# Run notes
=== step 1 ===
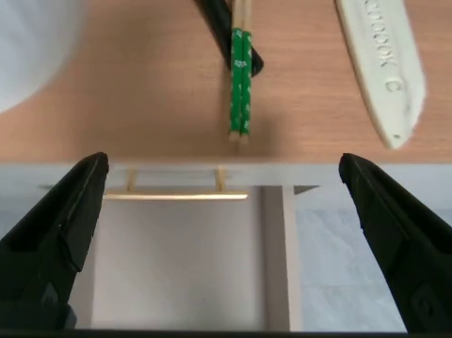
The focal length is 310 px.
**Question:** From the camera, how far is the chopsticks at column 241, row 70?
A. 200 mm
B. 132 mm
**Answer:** A

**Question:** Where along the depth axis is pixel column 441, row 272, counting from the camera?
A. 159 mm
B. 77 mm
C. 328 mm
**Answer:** B

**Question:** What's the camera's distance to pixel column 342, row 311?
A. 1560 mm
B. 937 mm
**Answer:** B

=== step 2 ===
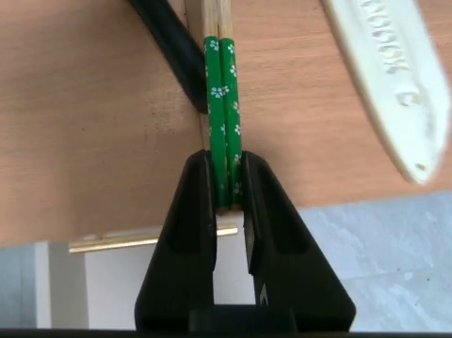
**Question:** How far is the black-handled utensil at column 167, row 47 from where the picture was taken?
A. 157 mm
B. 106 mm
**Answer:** A

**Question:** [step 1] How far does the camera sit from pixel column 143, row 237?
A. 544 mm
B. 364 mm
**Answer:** A

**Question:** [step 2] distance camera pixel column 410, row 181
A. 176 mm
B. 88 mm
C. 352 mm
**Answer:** A

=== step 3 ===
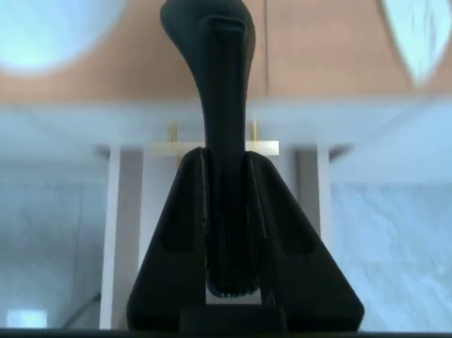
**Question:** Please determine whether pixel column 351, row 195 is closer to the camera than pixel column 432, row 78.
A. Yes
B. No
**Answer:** B

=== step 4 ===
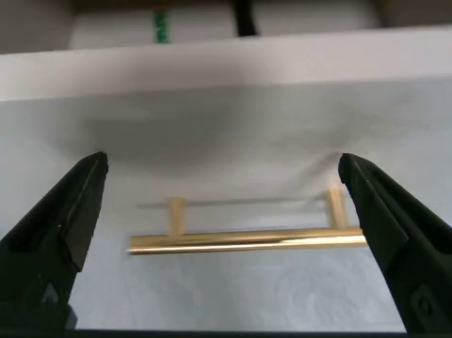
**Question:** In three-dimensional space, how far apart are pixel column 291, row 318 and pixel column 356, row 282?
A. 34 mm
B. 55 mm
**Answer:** B

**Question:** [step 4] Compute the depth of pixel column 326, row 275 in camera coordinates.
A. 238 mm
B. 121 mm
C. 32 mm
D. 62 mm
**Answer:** A

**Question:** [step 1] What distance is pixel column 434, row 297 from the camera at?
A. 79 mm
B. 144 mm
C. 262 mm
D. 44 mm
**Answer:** A

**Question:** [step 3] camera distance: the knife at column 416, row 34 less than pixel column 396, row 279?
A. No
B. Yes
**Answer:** B

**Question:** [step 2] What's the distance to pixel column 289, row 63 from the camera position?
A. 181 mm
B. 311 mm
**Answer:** A

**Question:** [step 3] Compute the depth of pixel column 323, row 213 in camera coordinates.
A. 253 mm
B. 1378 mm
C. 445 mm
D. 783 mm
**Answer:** C

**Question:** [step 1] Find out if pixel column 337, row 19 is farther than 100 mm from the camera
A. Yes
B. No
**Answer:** A

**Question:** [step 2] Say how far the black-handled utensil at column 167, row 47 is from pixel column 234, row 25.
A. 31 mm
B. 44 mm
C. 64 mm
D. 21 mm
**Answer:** B

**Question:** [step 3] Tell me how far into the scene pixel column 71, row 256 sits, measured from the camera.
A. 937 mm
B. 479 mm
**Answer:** A

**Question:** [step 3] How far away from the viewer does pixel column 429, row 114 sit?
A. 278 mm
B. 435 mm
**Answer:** A

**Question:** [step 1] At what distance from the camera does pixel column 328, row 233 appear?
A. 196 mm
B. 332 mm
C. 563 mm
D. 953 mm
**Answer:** D

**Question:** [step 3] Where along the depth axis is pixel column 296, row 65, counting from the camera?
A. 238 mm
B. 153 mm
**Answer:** A

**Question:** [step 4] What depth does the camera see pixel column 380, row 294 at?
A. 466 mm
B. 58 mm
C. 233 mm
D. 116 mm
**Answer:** C

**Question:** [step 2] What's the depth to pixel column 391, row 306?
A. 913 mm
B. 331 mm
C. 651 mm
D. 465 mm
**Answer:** A

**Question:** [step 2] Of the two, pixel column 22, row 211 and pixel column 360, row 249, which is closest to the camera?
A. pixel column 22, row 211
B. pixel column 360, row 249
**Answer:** A

